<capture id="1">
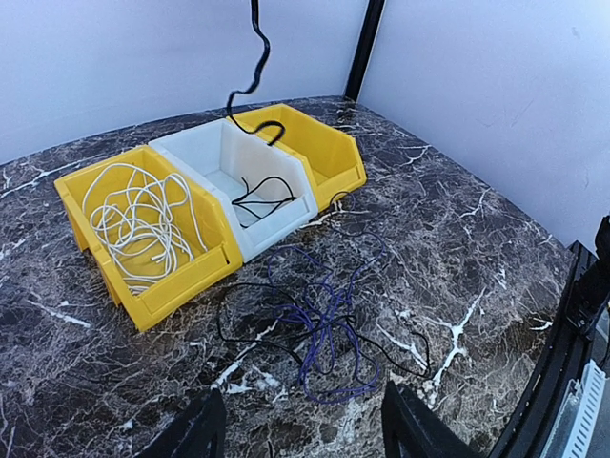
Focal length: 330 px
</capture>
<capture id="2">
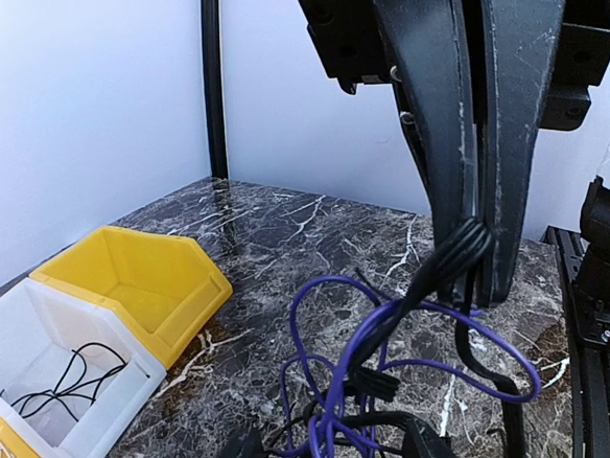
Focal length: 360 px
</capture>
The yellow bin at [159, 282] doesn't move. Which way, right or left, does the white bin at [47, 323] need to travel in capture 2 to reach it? right
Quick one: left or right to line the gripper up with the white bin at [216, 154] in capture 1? left
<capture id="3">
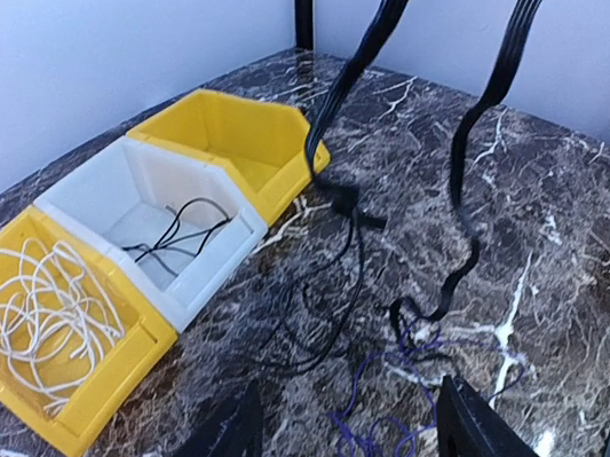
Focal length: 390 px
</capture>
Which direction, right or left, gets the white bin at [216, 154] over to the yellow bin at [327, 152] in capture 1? right
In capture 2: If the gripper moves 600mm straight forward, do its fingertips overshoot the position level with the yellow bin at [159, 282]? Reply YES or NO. YES.
